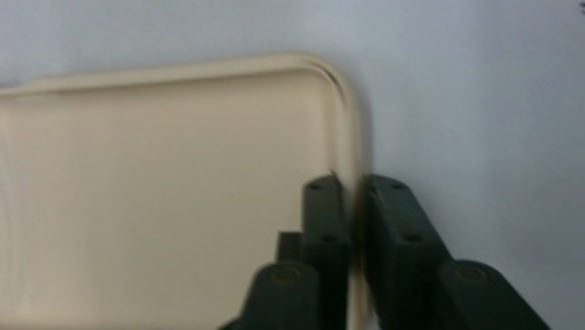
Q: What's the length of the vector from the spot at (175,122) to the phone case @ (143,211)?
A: Around 1.2 in
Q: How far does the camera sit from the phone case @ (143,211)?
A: Around 5.0 in
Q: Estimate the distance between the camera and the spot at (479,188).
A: Around 4.0 in
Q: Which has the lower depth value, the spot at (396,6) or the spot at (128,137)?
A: The spot at (396,6)
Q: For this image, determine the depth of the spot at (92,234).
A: Around 5.2 in
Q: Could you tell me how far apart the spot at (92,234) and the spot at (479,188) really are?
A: Around 4.5 in
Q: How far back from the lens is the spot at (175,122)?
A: Around 4.8 in
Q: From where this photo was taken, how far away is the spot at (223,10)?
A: Around 4.5 in
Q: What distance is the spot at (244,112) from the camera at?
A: Around 4.6 in
